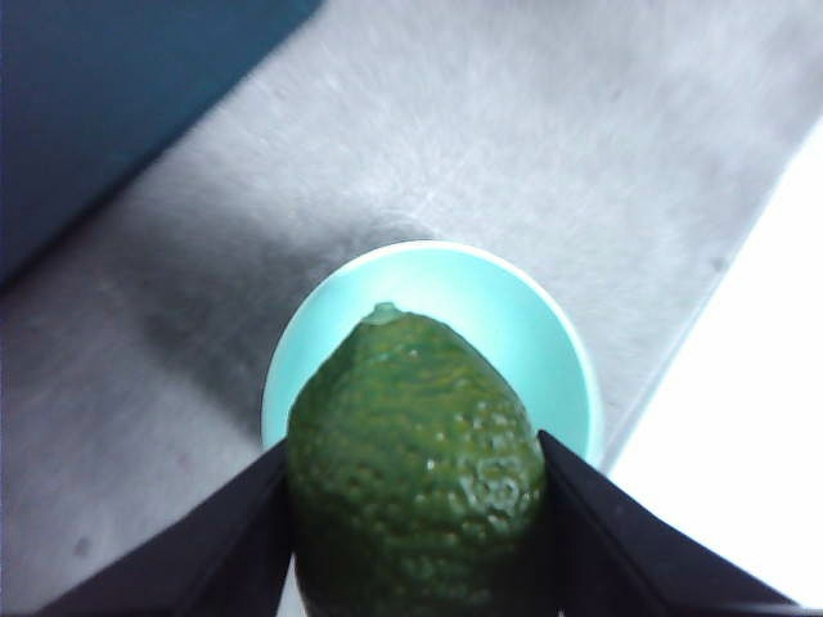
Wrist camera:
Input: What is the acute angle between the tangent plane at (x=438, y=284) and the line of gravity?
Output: 22 deg
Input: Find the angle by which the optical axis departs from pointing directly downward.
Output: 19 deg
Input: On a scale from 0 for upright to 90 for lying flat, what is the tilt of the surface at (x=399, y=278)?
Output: 22 deg
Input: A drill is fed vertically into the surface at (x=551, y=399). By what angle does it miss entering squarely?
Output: 66 deg
